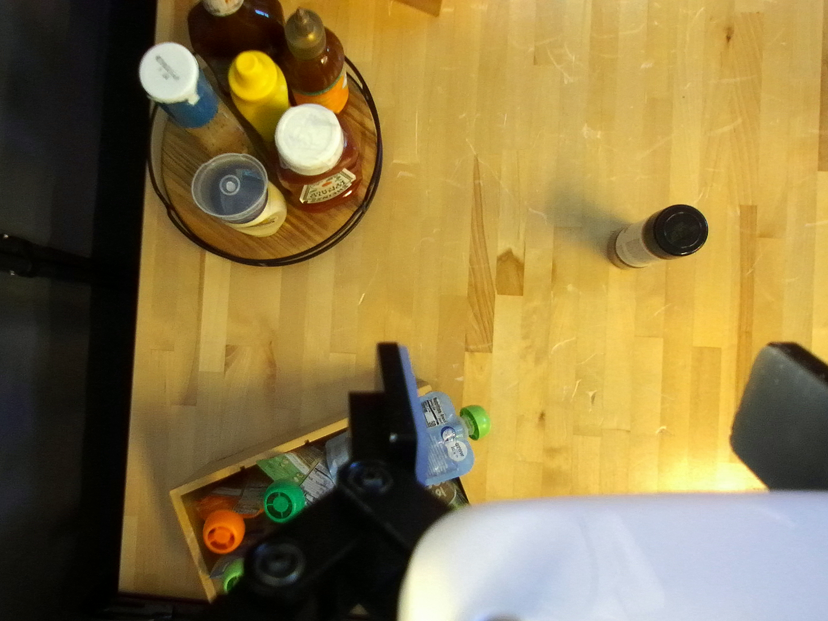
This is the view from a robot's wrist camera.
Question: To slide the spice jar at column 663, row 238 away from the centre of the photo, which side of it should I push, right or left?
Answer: Left.

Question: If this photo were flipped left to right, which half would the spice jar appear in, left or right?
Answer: Left.

